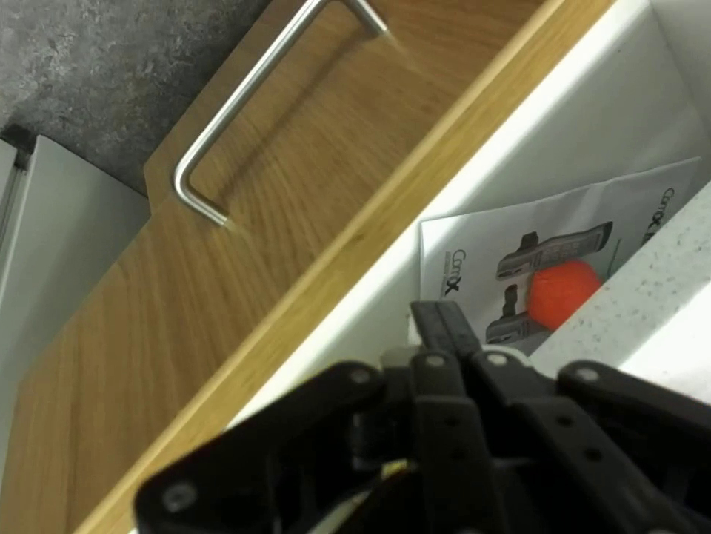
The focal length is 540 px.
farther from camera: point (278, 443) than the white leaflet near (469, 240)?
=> No
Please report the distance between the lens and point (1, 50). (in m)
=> Approximately 0.867m
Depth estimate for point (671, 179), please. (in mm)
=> Approximately 394mm
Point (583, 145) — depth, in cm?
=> Approximately 35.0cm
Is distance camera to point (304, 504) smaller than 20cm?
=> Yes
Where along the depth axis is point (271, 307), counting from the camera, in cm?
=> Approximately 17.9cm
